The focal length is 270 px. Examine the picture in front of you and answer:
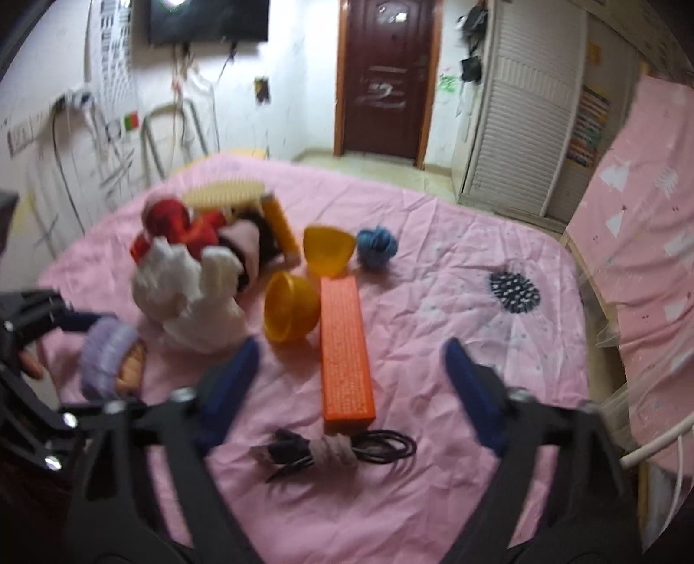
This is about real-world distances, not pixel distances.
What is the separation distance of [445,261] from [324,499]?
0.198m

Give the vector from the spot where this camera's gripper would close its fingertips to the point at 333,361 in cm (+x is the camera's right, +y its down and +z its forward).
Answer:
(-1.0, 0.7, -0.1)

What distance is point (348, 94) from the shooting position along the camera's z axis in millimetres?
2114

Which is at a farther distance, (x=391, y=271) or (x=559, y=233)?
(x=559, y=233)

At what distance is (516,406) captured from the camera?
0.064m

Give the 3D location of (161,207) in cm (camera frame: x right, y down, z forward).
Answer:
(-12.6, -4.4, 14.0)

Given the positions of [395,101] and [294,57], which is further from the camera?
[395,101]

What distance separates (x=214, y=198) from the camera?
0.191 meters

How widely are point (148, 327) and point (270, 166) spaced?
11.40 inches

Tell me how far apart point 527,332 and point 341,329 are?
142mm

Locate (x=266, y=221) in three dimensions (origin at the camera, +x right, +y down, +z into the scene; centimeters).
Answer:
(-6.6, -4.0, 19.7)

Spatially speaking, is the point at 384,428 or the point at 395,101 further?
the point at 395,101

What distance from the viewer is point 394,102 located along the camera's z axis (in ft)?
6.872

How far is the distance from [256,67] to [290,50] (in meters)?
0.552

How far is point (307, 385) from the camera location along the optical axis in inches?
5.45

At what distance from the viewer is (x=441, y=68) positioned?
171.0 centimetres

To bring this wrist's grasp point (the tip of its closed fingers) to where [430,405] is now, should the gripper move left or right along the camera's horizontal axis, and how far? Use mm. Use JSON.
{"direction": "right", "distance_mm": 43}

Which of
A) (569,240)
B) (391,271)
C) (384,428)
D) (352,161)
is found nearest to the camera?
(384,428)

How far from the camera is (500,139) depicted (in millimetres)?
1516

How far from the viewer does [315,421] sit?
0.407 feet

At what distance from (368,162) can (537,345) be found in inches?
100.24

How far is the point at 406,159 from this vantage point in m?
2.447

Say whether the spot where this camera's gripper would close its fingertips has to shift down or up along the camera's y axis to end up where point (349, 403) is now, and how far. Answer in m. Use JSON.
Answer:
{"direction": "down", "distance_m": 0.023}

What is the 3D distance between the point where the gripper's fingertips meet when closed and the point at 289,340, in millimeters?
44

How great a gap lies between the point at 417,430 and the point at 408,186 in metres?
2.186

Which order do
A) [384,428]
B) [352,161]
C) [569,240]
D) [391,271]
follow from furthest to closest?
[352,161]
[569,240]
[391,271]
[384,428]

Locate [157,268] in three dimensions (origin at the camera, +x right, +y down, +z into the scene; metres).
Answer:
(-0.110, -0.003, 0.123)
